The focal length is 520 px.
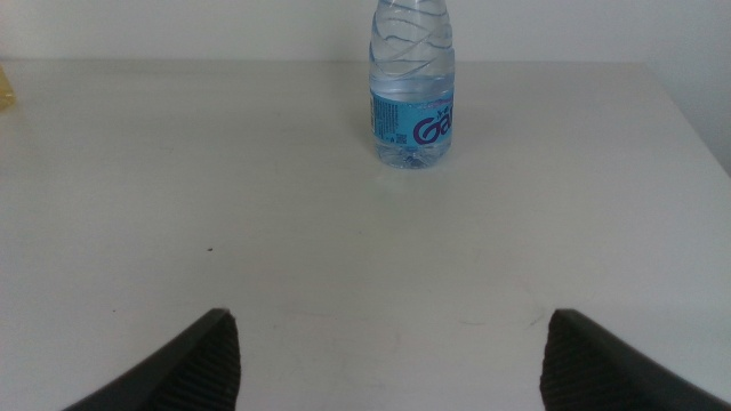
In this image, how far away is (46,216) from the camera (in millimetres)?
394

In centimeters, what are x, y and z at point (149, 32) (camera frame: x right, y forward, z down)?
(-26.6, 63.9, -21.2)

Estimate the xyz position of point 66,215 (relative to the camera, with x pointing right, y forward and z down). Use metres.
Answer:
(-0.227, 0.394, 0.008)

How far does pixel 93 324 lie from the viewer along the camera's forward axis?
30.6cm

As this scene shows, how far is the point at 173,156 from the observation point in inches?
18.04

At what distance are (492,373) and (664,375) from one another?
19.0 centimetres

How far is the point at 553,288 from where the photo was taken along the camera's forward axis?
1.023 ft

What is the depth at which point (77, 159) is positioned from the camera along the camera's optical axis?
462 millimetres

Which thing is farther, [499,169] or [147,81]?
[147,81]

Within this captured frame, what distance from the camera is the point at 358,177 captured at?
0.420 meters

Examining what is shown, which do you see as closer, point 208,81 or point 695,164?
point 695,164

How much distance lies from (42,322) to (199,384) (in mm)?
271

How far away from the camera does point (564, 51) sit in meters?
0.593

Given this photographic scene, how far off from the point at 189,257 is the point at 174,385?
0.281m

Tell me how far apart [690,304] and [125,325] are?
1.072 ft

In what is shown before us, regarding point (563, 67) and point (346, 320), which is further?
point (563, 67)

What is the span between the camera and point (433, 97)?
1.308 feet

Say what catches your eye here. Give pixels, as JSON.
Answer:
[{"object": "little water bottle", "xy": [412, 79]}]
